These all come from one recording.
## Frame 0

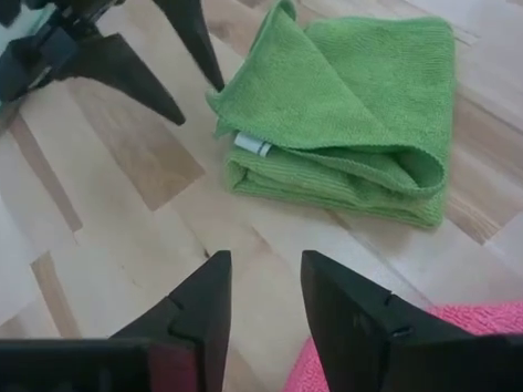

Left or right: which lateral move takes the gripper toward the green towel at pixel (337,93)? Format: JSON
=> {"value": "right"}
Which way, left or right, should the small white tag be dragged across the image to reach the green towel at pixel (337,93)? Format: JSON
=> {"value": "right"}
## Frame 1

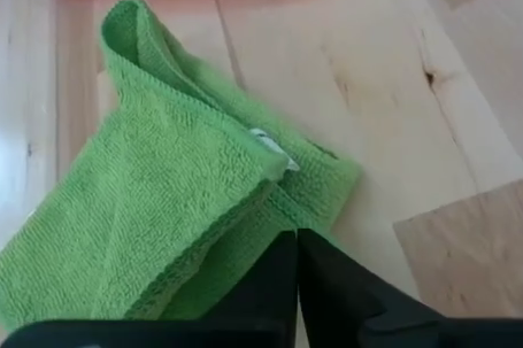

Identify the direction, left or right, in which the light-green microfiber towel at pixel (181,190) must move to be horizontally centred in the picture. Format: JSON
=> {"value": "right"}
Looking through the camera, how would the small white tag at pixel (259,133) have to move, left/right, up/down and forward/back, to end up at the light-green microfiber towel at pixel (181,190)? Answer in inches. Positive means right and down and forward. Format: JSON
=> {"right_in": -1.1, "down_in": 0.8, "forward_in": 0.2}
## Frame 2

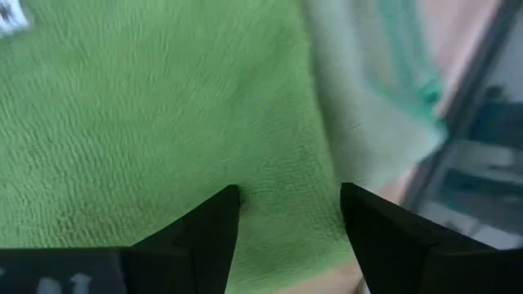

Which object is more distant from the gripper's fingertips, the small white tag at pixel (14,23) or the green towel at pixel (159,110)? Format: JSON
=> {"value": "small white tag"}
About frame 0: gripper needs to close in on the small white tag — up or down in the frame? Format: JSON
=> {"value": "up"}
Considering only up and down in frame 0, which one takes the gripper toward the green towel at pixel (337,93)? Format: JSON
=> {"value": "up"}
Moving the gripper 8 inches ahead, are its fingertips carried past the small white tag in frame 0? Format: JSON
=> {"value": true}
